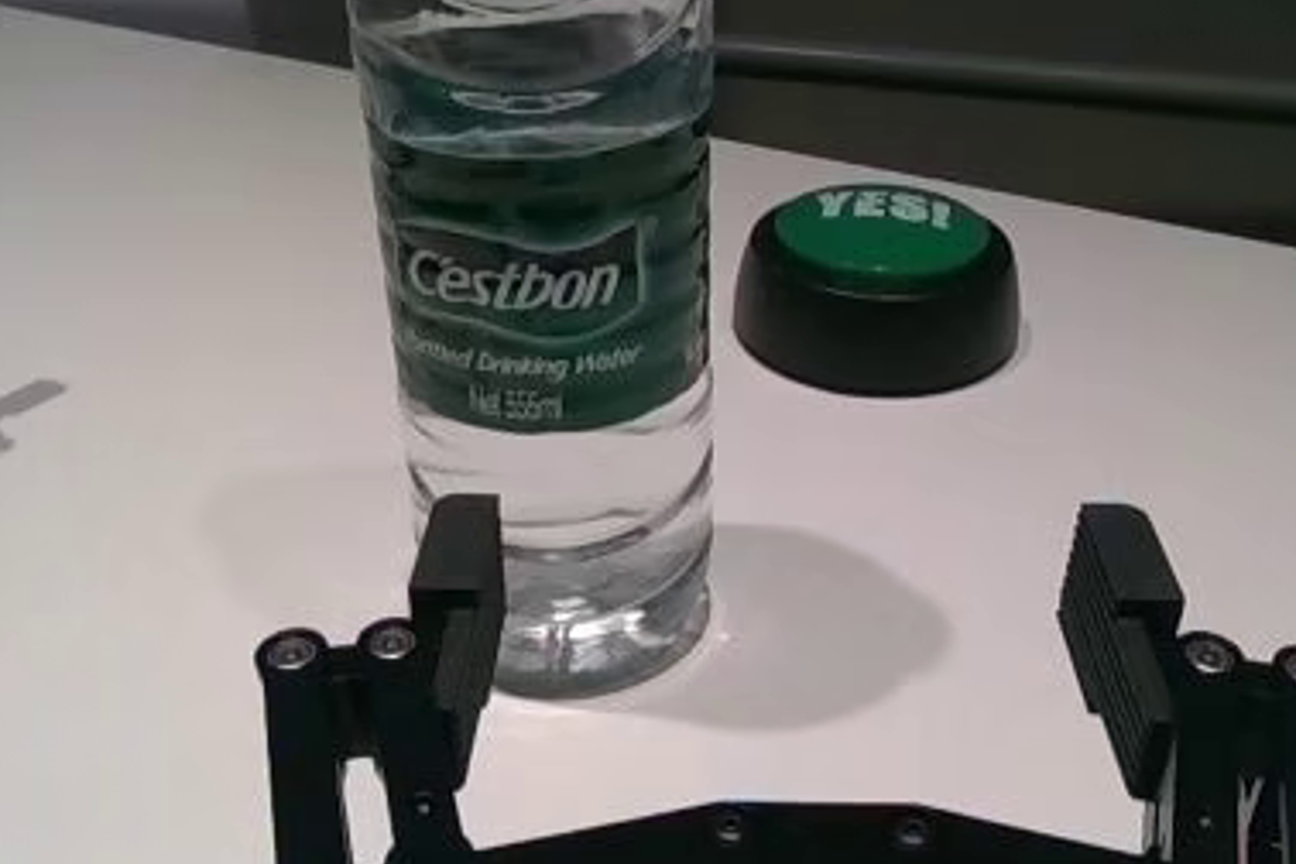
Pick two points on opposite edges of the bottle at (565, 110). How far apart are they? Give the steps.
True size ≈ 6.0 cm
Edge pixels: (367, 125), (709, 100)
Size in the image = √((709 − 367)² + (125 − 100)²) = 343 px
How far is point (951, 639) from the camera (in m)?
0.300
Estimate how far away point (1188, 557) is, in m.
0.326
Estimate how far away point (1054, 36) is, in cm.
94.4
